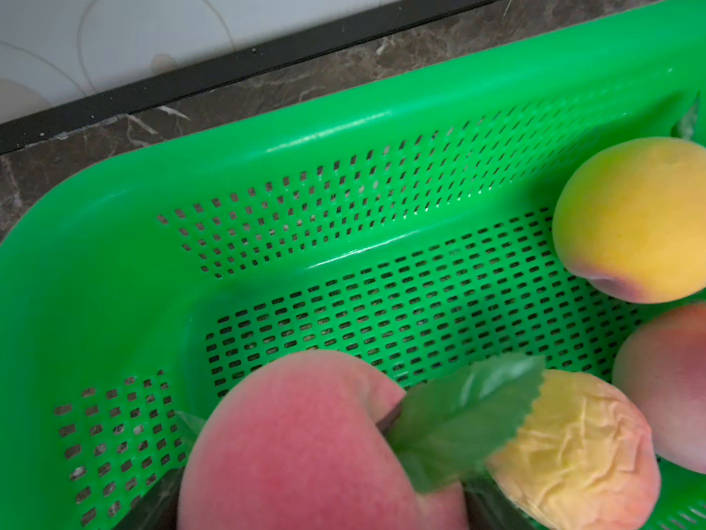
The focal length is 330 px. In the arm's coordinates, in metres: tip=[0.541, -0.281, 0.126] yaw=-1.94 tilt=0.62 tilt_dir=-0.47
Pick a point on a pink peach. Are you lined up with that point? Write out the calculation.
Pink peach: at (300, 472)
Spot straight below the gripper: (321, 482)
Offset right in the picture ≈ -0.006 m
Offset up in the picture ≈ 0.014 m
Picture right, in the arm's axes = (cos(yaw), sin(yaw)) = (cos(-1.94), sin(-1.94)) = (-0.361, -0.933)
Picture up, in the arm's axes = (-sin(yaw), cos(yaw)) = (0.933, -0.361)
Move = offset right * picture right + offset up * picture up = -0.006 * (-0.361, -0.933) + 0.014 * (0.933, -0.361) = (0.015, 0.001) m
New position = tip + move = (0.541, -0.281) + (0.015, 0.001) = (0.556, -0.280) m
Distance to move = sqrt(0.015^2 + 0.001^2) = 0.015 m
Lined up (within 0.02 m)? 0.015 < 0.02, so yes
